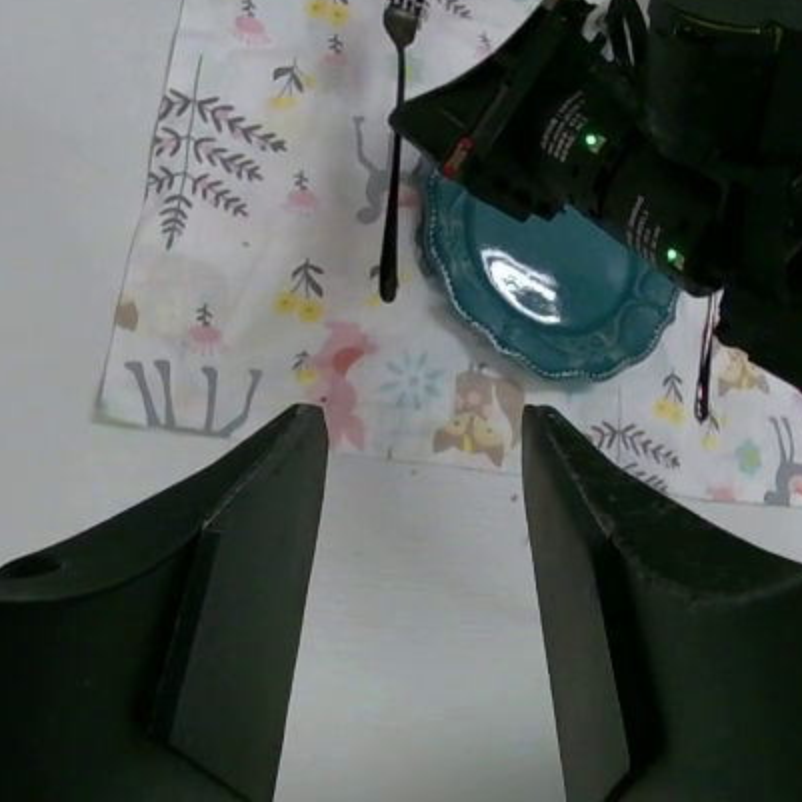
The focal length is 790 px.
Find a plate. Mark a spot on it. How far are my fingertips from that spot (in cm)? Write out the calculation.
Where the fingertips would meet: at (418, 418), depth ≈ 14.9 cm
Plate: at (557, 293), depth ≈ 53.1 cm
Ahead = object depth - fingertip depth = 53.1 - 14.9 = 38.2 cm
Right of the fingertips ≈ 7.9 cm
Down from the fingertips ≈ -4.4 cm
Distance = sqrt(ahead^2 + right^2 + down^2) = sqrt(38.2^2 + 7.9^2 + (-4.4)^2) = 39.3 cm
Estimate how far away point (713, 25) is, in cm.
23.9
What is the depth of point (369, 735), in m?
0.427
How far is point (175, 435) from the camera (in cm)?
41.3
